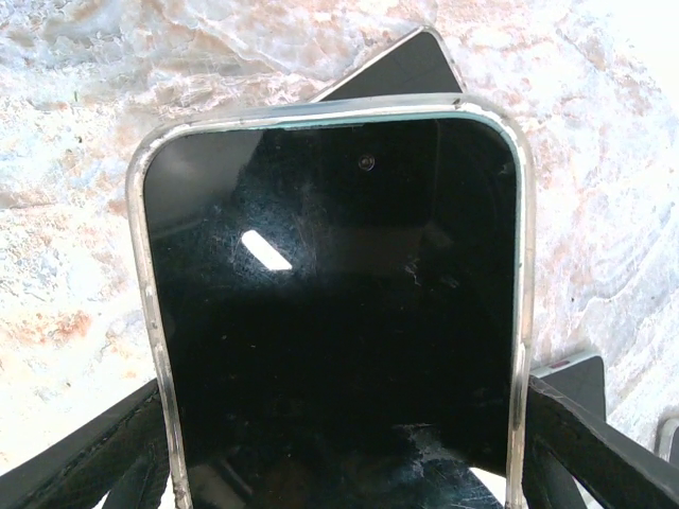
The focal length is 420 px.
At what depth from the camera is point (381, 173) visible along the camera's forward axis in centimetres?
8.1

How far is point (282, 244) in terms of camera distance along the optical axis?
0.083m

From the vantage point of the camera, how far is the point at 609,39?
346mm

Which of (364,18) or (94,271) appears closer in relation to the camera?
(94,271)

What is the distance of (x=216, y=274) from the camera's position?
0.084 m

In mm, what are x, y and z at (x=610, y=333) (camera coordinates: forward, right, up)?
(360, 238, -67)

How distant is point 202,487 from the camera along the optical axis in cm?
8.9

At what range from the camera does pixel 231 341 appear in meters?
0.085

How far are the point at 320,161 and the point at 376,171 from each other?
0.011 meters

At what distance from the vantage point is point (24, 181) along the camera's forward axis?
0.179m

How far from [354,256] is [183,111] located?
16.3 cm

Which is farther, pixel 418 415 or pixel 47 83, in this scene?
pixel 47 83

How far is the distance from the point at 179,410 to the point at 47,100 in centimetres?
16.9

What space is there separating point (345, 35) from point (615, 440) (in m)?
0.241

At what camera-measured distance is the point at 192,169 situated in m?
0.080

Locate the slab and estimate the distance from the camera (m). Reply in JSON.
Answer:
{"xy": [408, 69], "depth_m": 0.248}

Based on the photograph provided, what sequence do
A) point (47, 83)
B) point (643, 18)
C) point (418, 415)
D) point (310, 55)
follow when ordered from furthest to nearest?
point (643, 18), point (310, 55), point (47, 83), point (418, 415)

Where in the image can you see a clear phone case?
[522,266]

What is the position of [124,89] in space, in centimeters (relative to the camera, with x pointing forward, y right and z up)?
(19.4, -10.1, 7.9)
